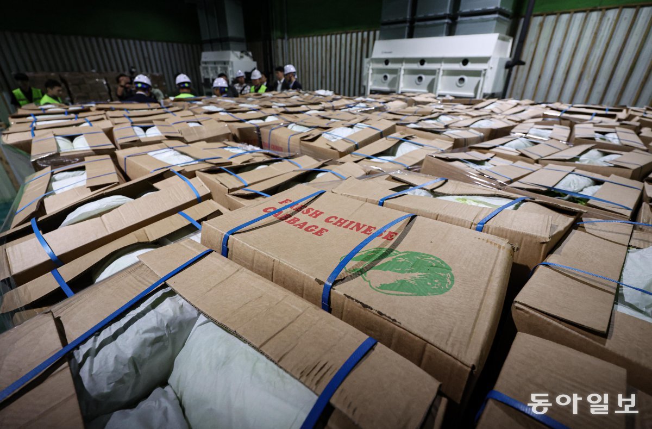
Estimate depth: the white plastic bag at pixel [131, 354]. The white plastic bag at pixel [131, 354] sits 45.6 cm from the camera.
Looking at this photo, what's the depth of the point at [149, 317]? The point at [149, 317] sits 48.8 cm from the camera.
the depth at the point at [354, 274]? In camera coordinates, the point at [354, 274] has a depth of 49.7 cm.
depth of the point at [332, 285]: The distance between the camera and the point at [332, 285] comes out to 47.9 cm.
